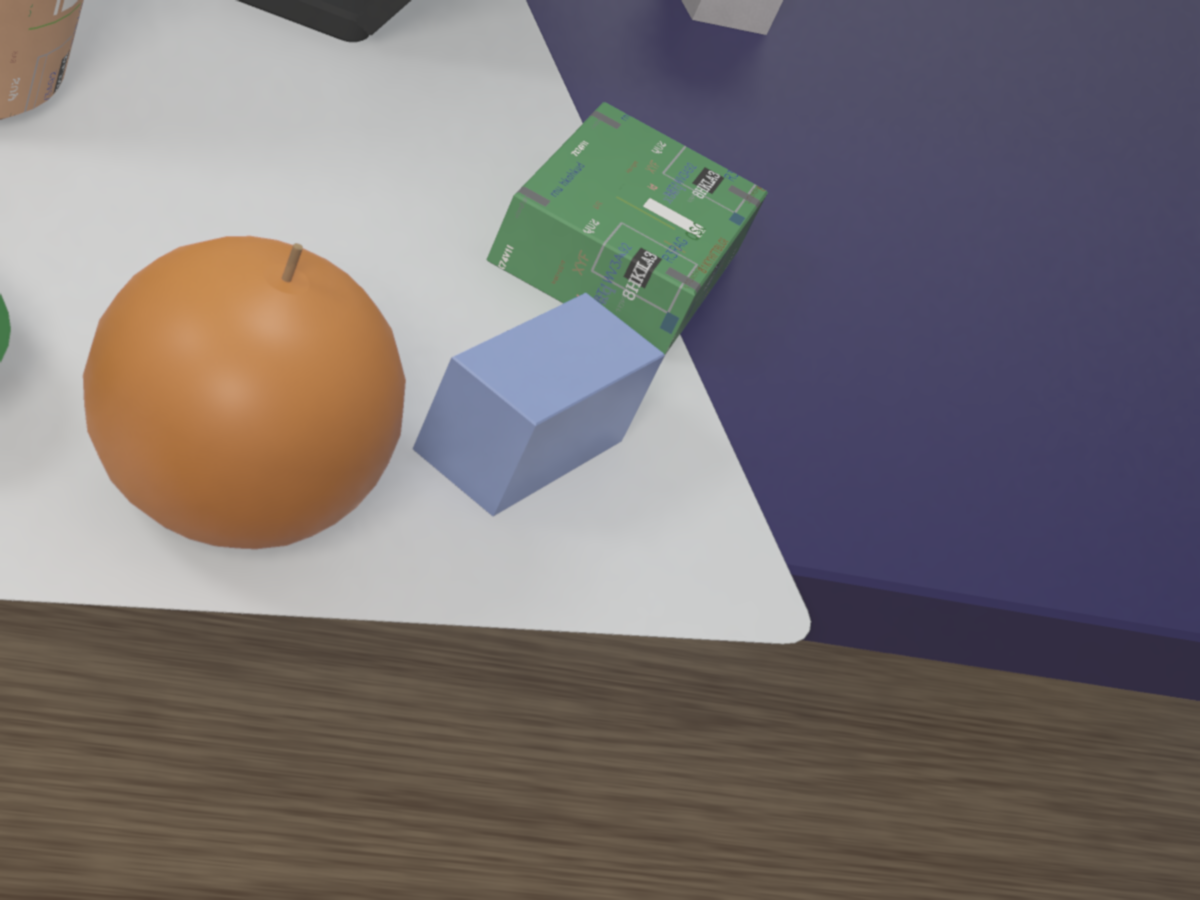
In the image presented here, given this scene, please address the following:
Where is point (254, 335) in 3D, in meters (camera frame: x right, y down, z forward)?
(-0.082, -0.027, 0.501)

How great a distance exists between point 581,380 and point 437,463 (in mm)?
47

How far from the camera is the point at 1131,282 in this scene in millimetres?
857

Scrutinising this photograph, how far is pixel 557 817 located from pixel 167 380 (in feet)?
3.41

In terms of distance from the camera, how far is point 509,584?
57.7 centimetres

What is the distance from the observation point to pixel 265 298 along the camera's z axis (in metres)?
0.51

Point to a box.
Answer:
[627,224]

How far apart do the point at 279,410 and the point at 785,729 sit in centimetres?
120.0

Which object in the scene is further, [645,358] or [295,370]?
[645,358]

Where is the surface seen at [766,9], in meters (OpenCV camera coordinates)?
(0.070, -0.186, 0.895)

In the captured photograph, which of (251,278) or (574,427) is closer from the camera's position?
(251,278)

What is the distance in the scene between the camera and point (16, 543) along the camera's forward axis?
520 mm

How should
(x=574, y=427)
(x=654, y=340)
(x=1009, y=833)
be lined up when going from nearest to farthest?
(x=574, y=427) < (x=654, y=340) < (x=1009, y=833)

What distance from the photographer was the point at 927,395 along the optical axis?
2.402ft

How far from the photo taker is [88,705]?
141.4 cm

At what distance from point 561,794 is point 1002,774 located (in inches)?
16.00

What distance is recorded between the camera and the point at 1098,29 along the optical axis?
1.05m

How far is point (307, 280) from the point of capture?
518 millimetres
